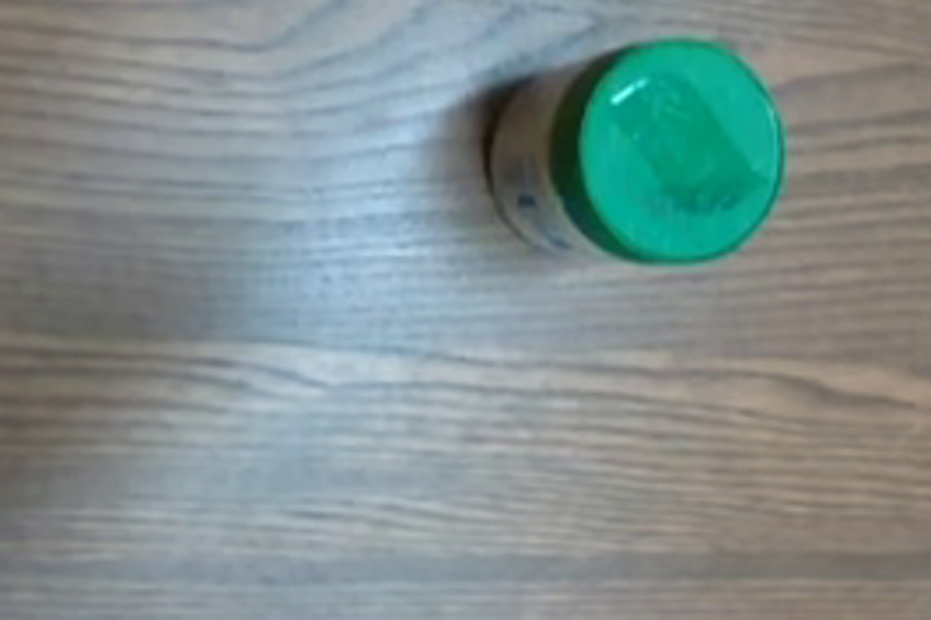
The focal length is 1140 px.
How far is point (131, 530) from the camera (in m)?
0.365
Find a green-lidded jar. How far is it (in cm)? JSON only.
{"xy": [642, 134], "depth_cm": 32.1}
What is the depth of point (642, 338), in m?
0.414
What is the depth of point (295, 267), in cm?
38.0
